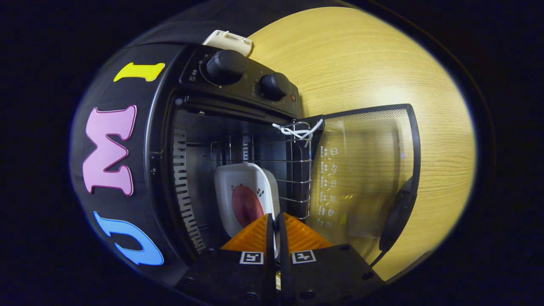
* **the white plate at pixel (237,180) ↔ the surface at (368,143) distance:** 7.4 inches
* **shallower of the black toaster oven at pixel (237,91) and the white plate at pixel (237,180):** the black toaster oven
* **nearer of the surface at (377,178) and the surface at (222,72):** the surface at (222,72)
* **farther from lens, the surface at (338,253) or the surface at (372,80):** the surface at (372,80)
* **range to the surface at (368,143):** 5.8 inches
